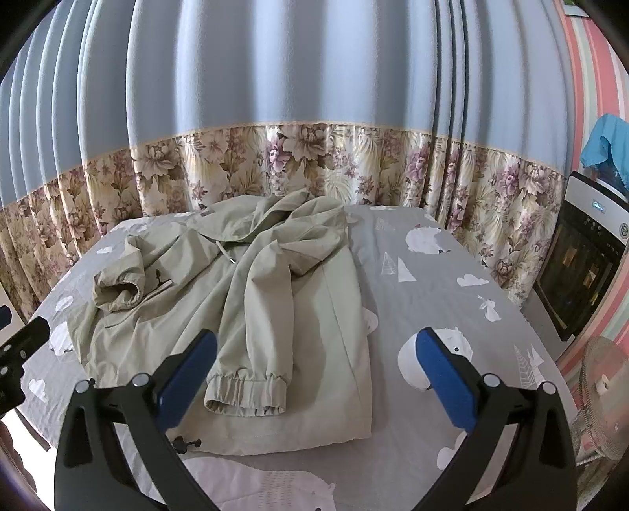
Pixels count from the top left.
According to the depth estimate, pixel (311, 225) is 44.7 cm from the camera.
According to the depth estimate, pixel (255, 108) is 61.4 cm from the camera.
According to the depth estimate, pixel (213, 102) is 53.7 cm from the camera.
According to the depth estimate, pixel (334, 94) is 58.7 cm from the camera.
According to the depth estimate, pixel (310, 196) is 57.1 cm from the camera.
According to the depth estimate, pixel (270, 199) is 51.0 cm from the camera.
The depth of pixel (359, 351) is 24.7 cm.
